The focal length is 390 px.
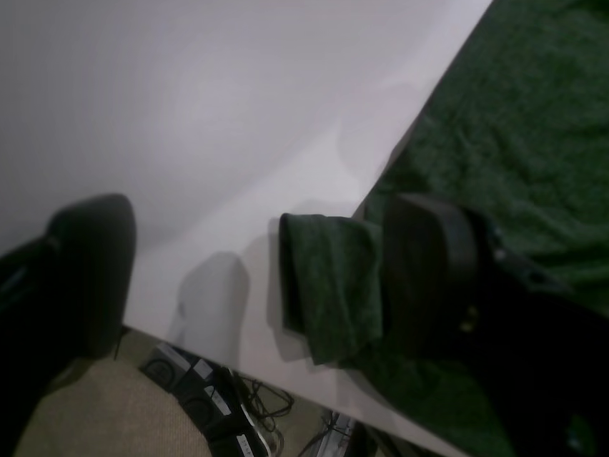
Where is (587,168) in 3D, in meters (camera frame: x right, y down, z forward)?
(0.162, -0.034, 0.241)

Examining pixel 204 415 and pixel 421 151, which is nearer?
pixel 421 151

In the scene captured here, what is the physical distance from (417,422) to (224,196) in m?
0.157

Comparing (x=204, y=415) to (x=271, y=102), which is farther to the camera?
(x=204, y=415)

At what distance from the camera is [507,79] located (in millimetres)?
240

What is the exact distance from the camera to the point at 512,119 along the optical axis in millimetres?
237

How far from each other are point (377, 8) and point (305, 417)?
0.887m

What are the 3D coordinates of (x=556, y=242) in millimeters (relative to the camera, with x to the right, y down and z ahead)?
(139, 8, 230)

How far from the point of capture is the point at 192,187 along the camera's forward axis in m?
0.205

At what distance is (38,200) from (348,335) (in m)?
0.172

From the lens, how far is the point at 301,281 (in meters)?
0.186

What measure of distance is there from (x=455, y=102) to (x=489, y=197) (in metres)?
0.057

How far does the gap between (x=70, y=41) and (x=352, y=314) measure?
0.685ft

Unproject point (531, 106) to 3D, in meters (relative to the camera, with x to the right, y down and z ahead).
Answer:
(0.130, -0.071, 0.240)

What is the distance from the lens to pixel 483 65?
0.239 meters

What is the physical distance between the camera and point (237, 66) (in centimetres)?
21.7

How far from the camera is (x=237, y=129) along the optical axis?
21.2 cm

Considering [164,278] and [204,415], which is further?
[204,415]

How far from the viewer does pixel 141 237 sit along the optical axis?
0.198 metres

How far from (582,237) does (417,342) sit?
20.1cm

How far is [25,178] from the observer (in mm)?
191
